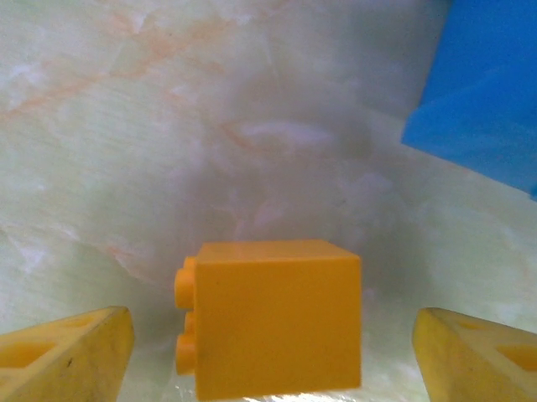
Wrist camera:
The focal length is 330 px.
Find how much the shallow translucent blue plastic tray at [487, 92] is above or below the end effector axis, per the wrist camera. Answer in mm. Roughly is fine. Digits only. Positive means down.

-61

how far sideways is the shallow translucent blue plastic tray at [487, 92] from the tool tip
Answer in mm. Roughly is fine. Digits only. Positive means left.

-39

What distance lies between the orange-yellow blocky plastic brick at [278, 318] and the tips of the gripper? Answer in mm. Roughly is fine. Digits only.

22

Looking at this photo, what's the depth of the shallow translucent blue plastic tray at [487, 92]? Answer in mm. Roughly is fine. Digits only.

59

